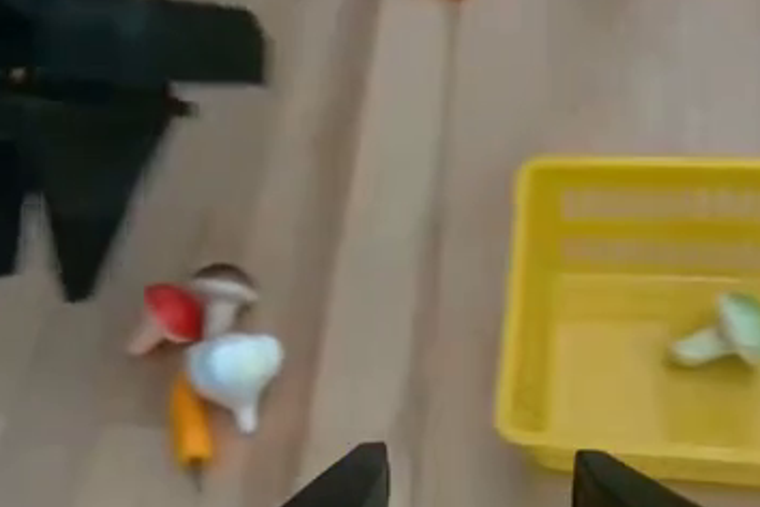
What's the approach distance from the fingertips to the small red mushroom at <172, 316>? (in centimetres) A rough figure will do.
Close to 19 centimetres.
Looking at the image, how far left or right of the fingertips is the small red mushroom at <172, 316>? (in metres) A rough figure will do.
Looks like 0.12 metres left.
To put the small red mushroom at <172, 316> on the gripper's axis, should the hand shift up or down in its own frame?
You'd move down.
